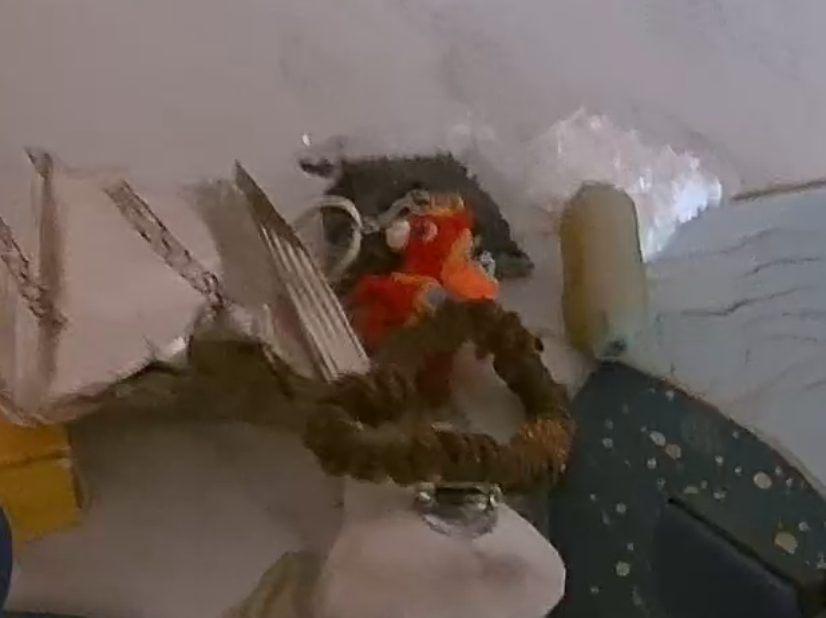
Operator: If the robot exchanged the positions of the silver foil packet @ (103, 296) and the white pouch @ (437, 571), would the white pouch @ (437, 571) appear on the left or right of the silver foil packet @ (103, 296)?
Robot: Left.
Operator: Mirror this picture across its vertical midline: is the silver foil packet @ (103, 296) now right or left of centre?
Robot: Right.
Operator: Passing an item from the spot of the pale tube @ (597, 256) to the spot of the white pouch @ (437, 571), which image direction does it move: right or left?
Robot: Left.
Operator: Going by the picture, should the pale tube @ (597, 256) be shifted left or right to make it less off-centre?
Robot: Left.
